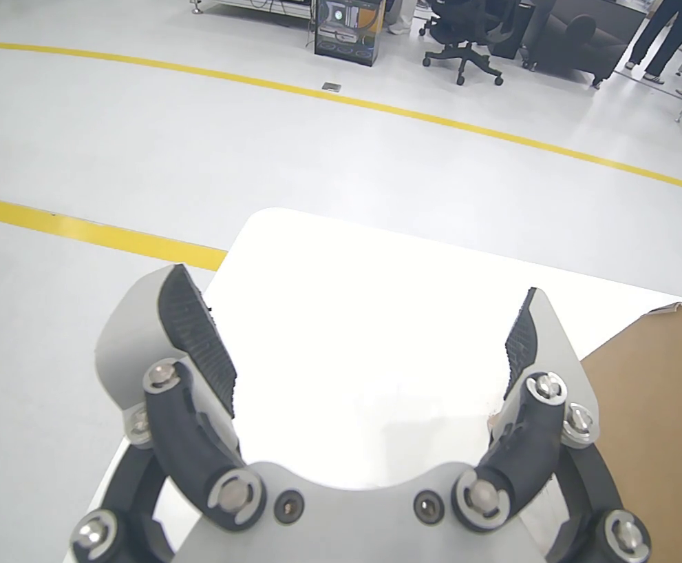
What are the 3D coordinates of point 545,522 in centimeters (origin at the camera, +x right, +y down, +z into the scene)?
(21.8, 25.9, 32.7)

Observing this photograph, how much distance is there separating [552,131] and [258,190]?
6.814ft

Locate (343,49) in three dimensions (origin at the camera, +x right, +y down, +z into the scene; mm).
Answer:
(17, -1784, 2470)

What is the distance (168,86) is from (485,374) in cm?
242.5

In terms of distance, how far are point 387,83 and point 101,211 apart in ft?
6.57

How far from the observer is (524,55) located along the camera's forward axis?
288.7cm

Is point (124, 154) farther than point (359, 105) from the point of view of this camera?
No

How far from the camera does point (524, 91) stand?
252.0 centimetres

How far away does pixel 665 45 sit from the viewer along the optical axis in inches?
114.39

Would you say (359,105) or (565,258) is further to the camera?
(359,105)

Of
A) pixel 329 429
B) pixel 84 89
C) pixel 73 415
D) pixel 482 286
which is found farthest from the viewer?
pixel 84 89

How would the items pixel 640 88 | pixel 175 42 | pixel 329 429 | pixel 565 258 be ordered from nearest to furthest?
pixel 329 429
pixel 565 258
pixel 175 42
pixel 640 88

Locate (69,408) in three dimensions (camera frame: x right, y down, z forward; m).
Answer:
(-0.781, 0.365, 0.958)

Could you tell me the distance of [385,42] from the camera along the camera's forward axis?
2.83 m

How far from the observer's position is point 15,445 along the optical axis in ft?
2.92

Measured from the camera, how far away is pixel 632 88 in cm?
294.3

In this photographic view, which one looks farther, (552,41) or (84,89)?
(552,41)

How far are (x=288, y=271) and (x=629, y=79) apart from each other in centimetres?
462.2

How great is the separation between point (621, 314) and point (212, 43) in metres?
3.05

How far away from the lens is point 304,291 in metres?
0.48

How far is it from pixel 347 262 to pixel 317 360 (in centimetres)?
16.9

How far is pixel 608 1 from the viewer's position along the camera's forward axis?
7.479 ft

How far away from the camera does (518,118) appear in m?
2.23
